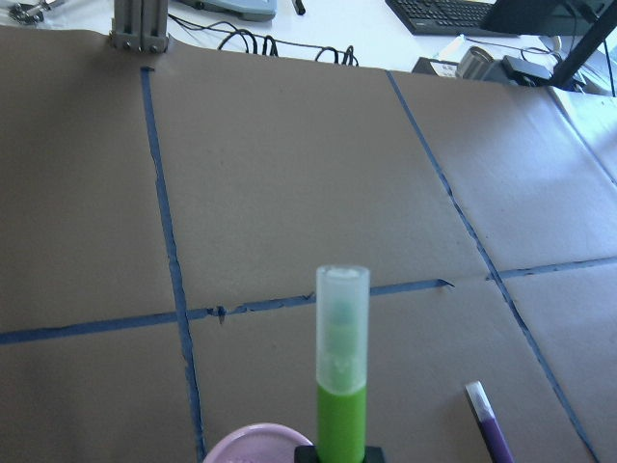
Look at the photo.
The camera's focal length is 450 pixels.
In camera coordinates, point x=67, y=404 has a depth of 35 cm.
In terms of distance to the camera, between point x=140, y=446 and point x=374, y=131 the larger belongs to point x=374, y=131.
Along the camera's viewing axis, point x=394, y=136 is 68 cm out.
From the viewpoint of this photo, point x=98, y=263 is 42 cm away.
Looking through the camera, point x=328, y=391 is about 14 cm away.
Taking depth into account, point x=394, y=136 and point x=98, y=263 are 46 cm apart.
